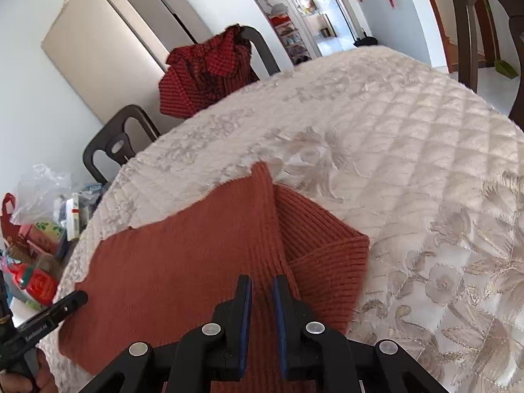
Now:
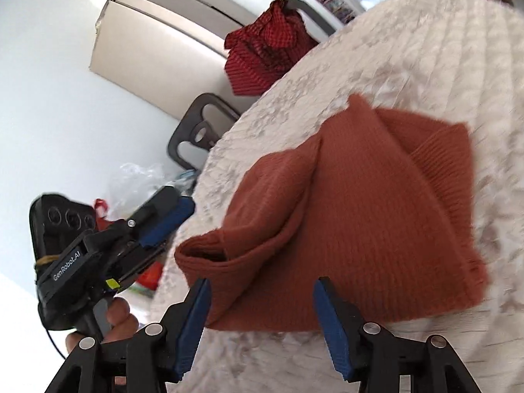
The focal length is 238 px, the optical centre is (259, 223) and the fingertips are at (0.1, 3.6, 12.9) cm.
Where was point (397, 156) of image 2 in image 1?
[277, 262]
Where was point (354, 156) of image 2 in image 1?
[235, 244]
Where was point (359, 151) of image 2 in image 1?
[242, 240]
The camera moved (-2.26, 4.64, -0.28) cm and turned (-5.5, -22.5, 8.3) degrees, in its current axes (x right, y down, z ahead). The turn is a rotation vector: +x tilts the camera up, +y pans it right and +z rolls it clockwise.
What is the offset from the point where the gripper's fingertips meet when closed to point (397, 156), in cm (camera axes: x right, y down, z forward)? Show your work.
Same point in image 1: (277, 262)
Lens distortion: too large to triangulate
Depth: about 12.3 cm
Right of the camera: about 8.4 cm
Down from the camera: about -4.1 cm
Offset = (right, down, depth) - fingertips = (8.4, -4.1, 12.3) - (0.1, 3.6, 12.9) = (8.3, -7.7, -0.6) cm
Would the fingertips close on that exact spot? no
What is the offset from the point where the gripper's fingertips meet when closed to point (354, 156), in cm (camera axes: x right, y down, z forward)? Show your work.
Same point in image 1: (235, 244)
Lens distortion: too large to triangulate
Depth: about 15.8 cm
Right of the camera: about 6.9 cm
Down from the camera: about -4.9 cm
Offset = (right, down, depth) - fingertips = (6.9, -4.9, 15.8) - (0.1, 3.6, 12.9) = (6.8, -8.5, 2.9) cm
Would the fingertips close on that exact spot? no
